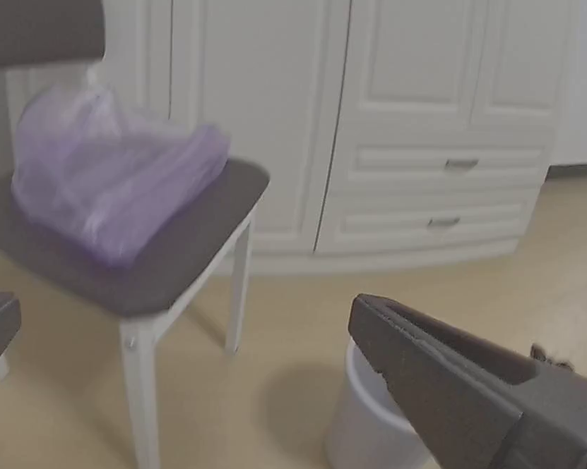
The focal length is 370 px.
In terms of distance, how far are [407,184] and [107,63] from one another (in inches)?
32.58

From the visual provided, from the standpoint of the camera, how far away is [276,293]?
1.033 metres

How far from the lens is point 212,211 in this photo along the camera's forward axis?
47.4 cm

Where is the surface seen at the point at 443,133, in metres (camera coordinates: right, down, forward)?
(0.409, -0.246, 0.963)

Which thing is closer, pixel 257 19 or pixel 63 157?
pixel 63 157

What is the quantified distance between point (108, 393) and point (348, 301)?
63.9 centimetres

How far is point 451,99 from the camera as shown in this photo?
917 millimetres

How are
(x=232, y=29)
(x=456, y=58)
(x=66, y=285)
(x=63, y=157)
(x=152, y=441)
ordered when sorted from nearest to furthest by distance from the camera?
(x=66, y=285), (x=63, y=157), (x=152, y=441), (x=232, y=29), (x=456, y=58)

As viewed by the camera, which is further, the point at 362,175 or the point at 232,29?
the point at 362,175

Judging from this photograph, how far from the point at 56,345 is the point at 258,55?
0.795m

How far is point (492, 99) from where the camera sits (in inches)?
37.56

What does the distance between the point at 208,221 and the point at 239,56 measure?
448 millimetres

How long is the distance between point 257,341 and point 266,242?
0.869ft

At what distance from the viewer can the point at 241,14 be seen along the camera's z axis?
66.8 centimetres

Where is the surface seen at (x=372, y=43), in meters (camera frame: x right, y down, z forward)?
(0.202, -0.421, 0.780)

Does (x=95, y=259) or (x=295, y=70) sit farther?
(x=295, y=70)

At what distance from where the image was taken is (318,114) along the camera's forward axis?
0.842 meters

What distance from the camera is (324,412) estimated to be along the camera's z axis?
2.464 feet

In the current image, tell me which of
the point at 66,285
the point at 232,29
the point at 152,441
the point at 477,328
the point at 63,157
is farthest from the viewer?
the point at 477,328

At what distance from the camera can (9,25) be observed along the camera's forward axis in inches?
14.34

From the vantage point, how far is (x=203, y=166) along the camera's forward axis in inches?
19.94

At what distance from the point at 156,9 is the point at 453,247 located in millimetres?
1114

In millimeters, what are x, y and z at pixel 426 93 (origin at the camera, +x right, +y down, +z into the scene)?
(349, -332, 887)
